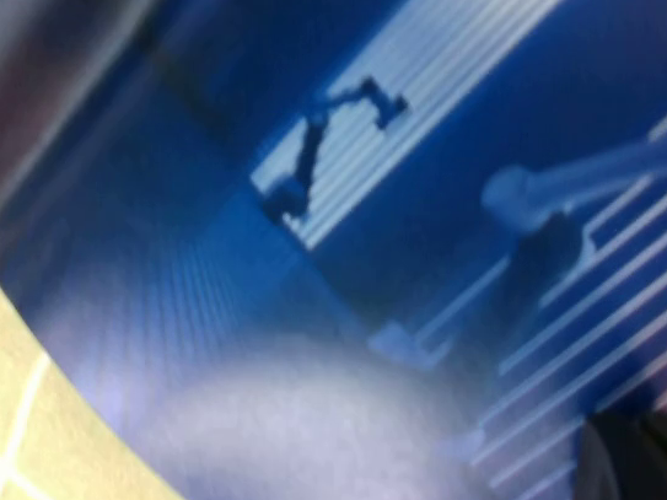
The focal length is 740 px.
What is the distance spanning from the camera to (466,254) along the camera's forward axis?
0.123 metres

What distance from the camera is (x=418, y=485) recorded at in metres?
0.132

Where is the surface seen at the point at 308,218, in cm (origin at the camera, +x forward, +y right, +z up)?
(13.3, -0.4, 0.6)

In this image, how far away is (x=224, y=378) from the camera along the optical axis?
14.3 cm

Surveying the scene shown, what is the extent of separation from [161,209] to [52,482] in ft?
0.234

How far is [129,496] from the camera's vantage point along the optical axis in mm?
161

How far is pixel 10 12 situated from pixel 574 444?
0.132 meters

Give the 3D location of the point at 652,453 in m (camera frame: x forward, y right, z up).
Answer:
(0.098, 0.042, -0.027)

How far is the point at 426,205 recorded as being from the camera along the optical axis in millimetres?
125

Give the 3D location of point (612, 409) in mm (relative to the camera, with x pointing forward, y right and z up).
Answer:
(117, 44, -25)

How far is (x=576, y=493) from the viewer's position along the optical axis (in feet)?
0.389

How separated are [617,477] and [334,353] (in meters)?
0.054

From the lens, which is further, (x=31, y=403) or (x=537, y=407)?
(x=31, y=403)

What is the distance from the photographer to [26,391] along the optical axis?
0.165 metres

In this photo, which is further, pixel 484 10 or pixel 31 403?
pixel 31 403

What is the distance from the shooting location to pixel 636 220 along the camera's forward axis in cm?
11.4

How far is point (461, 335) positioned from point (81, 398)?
3.33 inches

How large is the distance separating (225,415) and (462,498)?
4.7cm

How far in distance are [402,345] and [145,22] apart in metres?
0.076

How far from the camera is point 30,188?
15.4cm
